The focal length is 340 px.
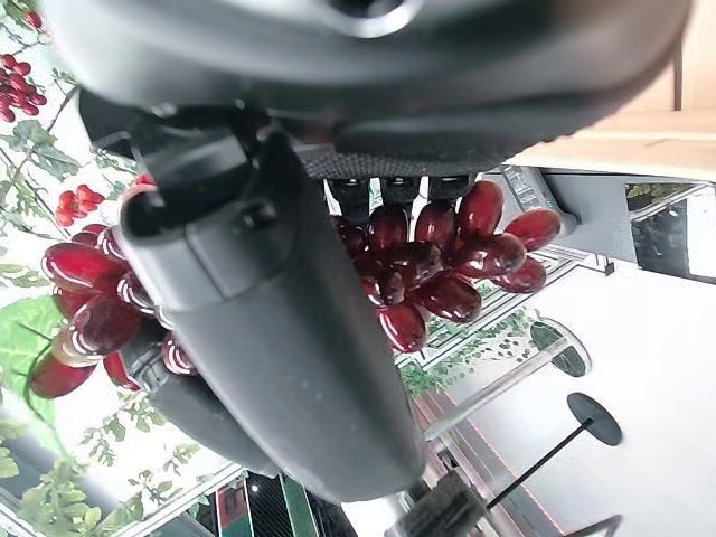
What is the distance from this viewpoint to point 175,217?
56 mm

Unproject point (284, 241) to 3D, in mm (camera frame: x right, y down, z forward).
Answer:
(-12, -7, 61)

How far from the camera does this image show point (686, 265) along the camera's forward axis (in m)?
0.440

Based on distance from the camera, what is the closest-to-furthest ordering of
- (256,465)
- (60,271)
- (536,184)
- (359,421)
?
(359,421) < (60,271) < (256,465) < (536,184)

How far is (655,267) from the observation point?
18.92 inches

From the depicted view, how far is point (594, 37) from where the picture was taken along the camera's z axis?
45 millimetres

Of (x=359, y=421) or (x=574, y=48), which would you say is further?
(x=359, y=421)

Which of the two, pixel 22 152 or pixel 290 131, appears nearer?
pixel 290 131

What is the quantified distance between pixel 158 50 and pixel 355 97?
0.029 m

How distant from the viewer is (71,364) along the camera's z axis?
0.129 meters

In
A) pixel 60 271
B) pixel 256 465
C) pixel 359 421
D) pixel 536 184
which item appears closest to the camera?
pixel 359 421

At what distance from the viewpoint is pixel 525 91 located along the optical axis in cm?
5.3

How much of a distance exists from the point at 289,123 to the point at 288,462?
0.237 ft

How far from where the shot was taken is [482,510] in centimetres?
14.9

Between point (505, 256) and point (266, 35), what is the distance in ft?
0.340

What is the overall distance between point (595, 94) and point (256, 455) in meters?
0.176

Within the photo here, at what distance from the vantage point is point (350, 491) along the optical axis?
84mm

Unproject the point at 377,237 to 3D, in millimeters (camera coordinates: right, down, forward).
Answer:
(10, -18, 140)

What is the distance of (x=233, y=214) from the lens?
55 mm

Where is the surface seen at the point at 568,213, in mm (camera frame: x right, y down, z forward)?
(365, -115, 568)

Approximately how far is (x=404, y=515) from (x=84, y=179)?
3.007ft
